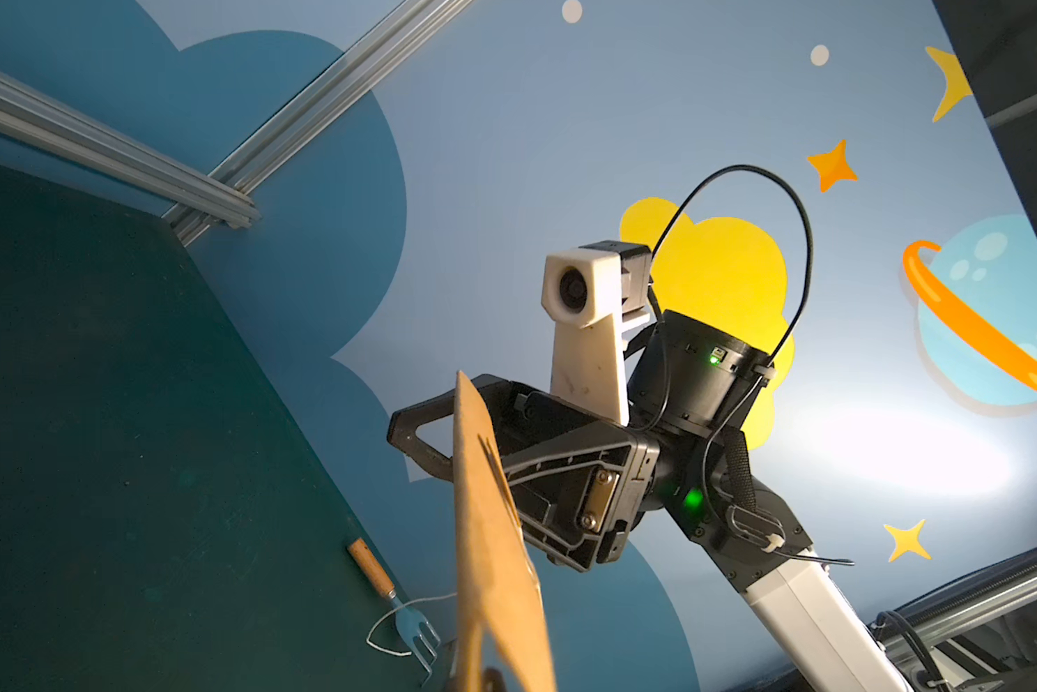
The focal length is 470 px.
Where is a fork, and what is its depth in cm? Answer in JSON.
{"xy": [418, 633], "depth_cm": 64.6}
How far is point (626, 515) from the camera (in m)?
0.23
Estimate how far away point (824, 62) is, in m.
0.56
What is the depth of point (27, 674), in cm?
26.2
